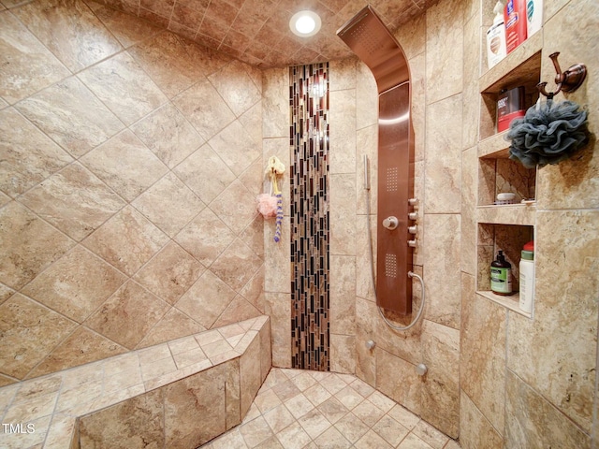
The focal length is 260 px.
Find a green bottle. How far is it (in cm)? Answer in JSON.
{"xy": [501, 275], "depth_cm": 102.3}
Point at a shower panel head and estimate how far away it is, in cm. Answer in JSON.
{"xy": [390, 157], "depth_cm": 133.9}
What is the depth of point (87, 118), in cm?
122.8
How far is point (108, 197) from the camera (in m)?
1.277
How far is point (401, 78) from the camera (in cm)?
128.2
